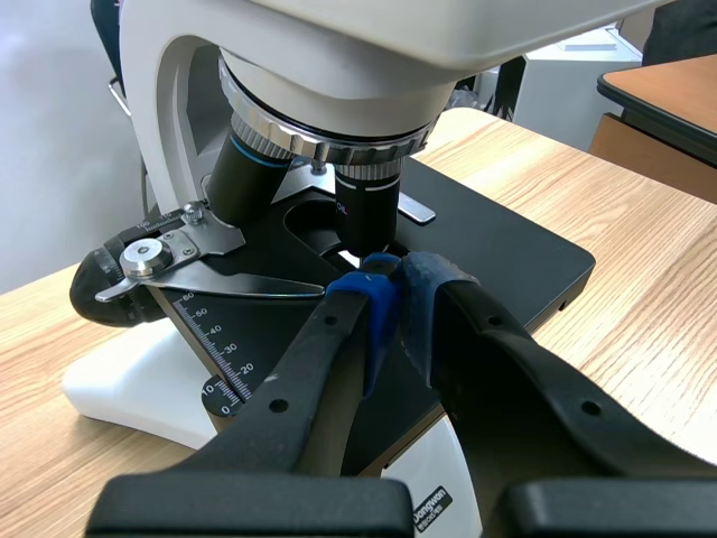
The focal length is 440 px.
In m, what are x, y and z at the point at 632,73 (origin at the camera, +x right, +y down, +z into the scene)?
(0.526, -0.397, 0.848)

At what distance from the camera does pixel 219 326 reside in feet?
0.475

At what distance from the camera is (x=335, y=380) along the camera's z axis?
0.270ft

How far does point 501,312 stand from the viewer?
0.096 metres

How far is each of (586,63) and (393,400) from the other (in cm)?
184.1

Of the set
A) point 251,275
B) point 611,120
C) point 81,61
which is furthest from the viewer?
point 81,61

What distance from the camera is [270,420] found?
6.8 centimetres

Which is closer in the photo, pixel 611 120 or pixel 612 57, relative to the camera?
pixel 611 120

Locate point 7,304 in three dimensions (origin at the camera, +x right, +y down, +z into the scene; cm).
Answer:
(-32.9, 2.5, 40.4)

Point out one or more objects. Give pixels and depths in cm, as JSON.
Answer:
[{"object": "objective lens", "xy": [369, 202], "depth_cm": 14.3}]

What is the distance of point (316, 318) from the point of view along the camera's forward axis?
96 mm

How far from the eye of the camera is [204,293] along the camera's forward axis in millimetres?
156

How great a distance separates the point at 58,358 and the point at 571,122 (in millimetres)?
1855

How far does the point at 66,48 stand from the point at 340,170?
50.82 inches

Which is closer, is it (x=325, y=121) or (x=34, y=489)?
(x=325, y=121)

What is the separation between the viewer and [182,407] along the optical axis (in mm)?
273

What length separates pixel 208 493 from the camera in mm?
46

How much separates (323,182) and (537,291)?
10.9cm
